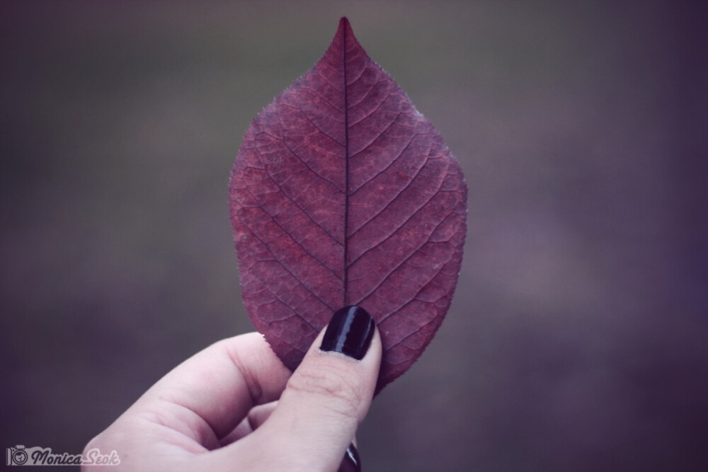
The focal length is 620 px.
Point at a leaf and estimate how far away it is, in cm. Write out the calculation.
Position in the image: (345, 210)
Endpoints: (340, 20), (379, 388)
Size in pixels = √((379 - 340)² + (388 - 20)²) = 370 px
Physical size ≈ 8.5 cm
Depth = focal length · physical size / size in pixels = 620 · 8.5 / 370 = 14.2 cm
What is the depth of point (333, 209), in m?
0.143
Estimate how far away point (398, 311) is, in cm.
14.6
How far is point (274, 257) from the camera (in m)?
0.146
